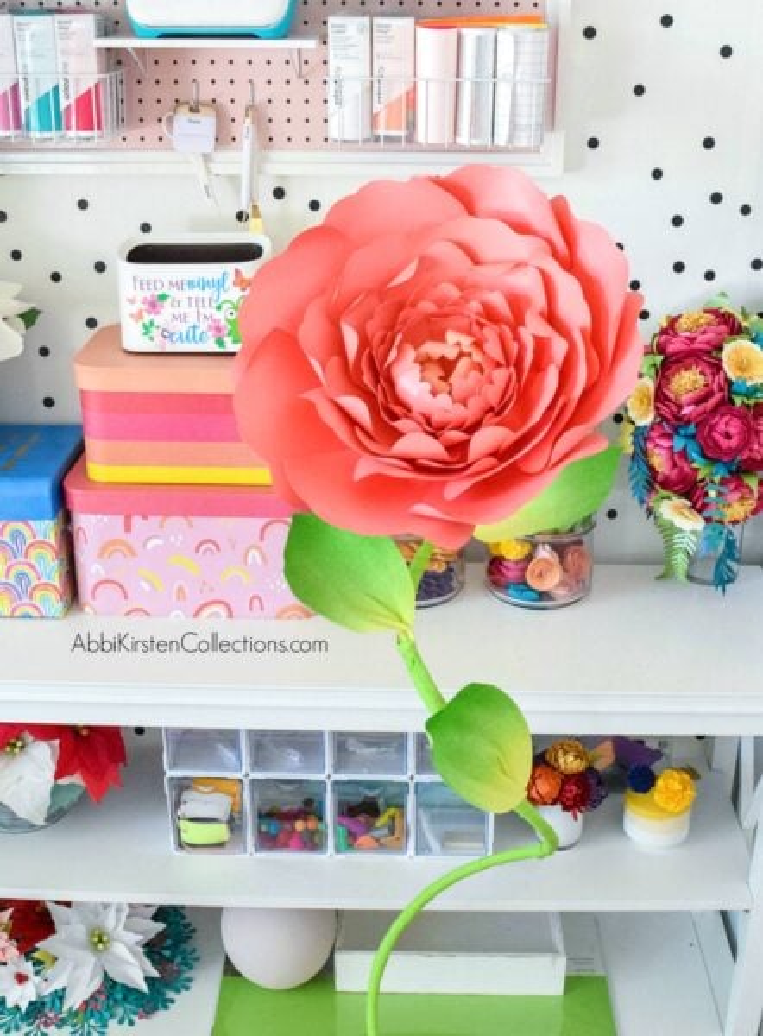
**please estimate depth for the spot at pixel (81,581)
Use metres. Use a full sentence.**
From where the picture was taken, the spot at pixel (81,581) is about 2.37 m away.

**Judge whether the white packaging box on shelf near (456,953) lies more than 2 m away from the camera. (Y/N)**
Y

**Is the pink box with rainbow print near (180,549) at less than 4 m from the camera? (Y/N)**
Y

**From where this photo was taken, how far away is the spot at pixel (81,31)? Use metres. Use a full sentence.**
The spot at pixel (81,31) sits 2.25 m from the camera.

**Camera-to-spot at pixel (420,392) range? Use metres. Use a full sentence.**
Seen from the camera, the spot at pixel (420,392) lies at a depth of 1.29 m.

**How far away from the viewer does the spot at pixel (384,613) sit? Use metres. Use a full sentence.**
The distance from the camera to the spot at pixel (384,613) is 1.37 m.

